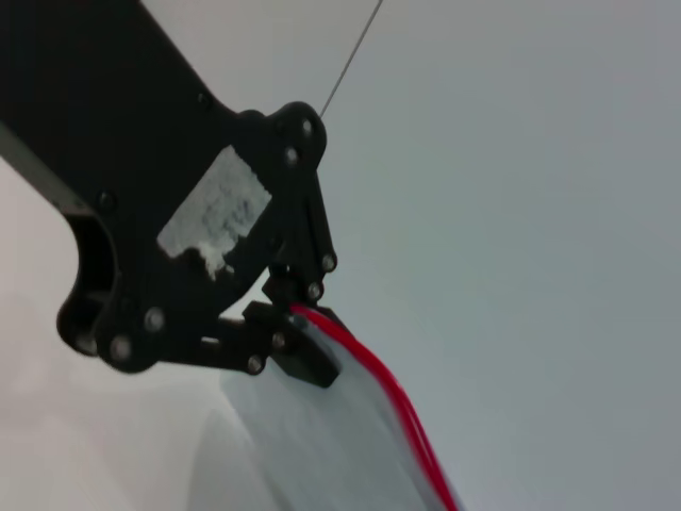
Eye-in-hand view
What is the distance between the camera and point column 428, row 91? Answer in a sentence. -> It's about 41.6 cm away.
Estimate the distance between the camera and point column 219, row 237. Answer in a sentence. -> I'd say 14.7 cm.
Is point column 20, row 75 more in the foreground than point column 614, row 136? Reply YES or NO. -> YES.
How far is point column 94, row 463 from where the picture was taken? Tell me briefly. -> Roughly 32.3 cm.
